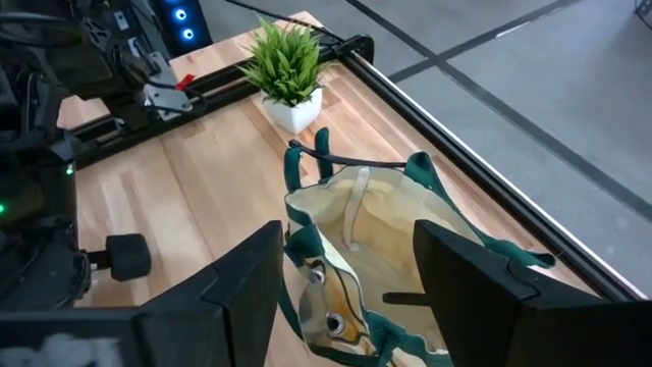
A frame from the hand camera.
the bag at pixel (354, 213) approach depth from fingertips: 0.221m.
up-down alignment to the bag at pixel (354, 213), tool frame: Down by 0.099m.
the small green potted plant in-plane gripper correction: Left by 0.065m / up by 0.040m.
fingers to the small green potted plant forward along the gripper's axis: 0.347m.
